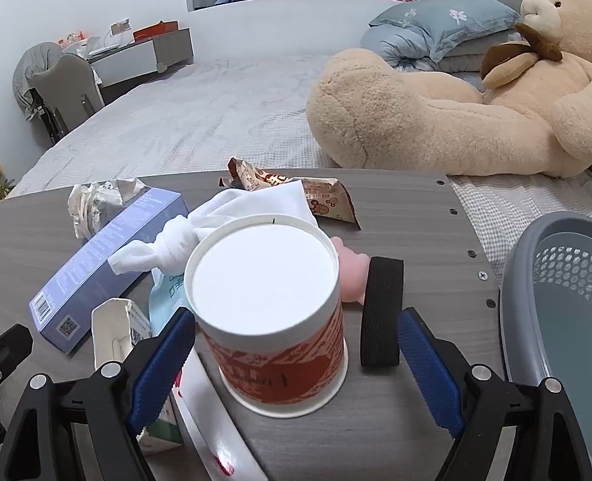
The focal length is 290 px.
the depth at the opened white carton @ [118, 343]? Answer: 0.120 m.
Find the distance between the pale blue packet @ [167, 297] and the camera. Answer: 0.163 m.
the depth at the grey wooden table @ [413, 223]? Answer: 0.218 m.
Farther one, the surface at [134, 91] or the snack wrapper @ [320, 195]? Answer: The surface at [134, 91].
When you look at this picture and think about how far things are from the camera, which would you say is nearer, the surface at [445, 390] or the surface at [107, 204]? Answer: The surface at [445, 390].
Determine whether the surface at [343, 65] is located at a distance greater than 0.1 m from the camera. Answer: Yes.
